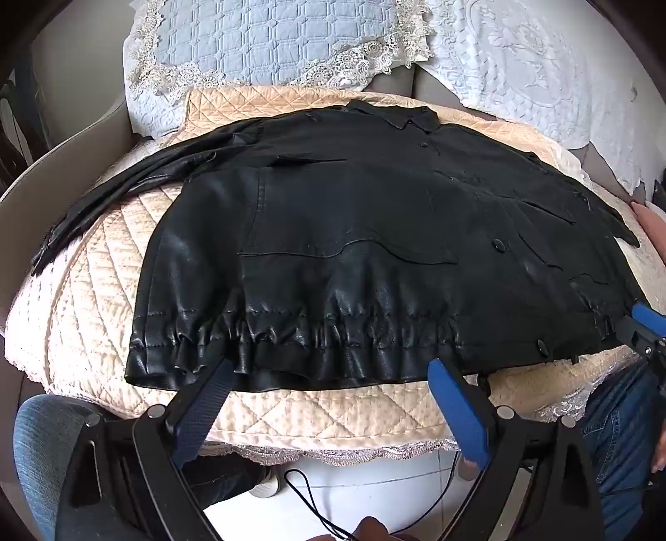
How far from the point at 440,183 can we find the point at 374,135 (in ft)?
0.60

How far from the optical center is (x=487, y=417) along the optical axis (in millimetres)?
63

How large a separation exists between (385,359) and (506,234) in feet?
0.60

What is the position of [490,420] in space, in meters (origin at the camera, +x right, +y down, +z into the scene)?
(0.051, 0.043, 0.061)

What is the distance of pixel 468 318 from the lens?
14.2cm

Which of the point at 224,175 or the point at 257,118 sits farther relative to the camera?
the point at 257,118

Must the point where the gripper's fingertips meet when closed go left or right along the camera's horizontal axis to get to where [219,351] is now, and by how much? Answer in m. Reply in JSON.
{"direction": "left", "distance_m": 0.057}

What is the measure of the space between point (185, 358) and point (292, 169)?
7.28 inches

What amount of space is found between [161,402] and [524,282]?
0.917 ft

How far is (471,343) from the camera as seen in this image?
0.13 metres

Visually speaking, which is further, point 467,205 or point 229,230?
point 467,205

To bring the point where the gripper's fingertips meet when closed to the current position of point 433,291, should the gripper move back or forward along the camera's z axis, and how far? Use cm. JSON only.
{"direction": "forward", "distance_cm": 2.2}

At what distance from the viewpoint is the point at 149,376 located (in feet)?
0.37

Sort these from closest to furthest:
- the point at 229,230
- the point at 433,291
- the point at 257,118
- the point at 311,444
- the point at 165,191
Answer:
1. the point at 311,444
2. the point at 433,291
3. the point at 229,230
4. the point at 165,191
5. the point at 257,118

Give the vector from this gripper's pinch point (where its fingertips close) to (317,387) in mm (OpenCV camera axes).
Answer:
(-6, 20, 0)

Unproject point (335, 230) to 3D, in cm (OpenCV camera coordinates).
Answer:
(0.4, -3.9, 17.8)

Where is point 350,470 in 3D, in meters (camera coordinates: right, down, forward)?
(0.045, 0.391, 0.438)

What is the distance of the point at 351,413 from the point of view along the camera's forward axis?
0.429 ft

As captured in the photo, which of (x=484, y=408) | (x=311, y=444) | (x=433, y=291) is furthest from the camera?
(x=433, y=291)

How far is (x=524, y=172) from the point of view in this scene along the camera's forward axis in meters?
0.33

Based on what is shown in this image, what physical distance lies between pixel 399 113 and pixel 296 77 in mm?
230

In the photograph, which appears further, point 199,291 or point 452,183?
point 452,183

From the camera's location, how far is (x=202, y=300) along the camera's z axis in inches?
5.48

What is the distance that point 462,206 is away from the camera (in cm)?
21.7

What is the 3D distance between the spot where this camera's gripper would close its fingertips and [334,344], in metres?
0.005

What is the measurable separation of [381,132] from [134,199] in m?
0.38

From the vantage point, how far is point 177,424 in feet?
0.20
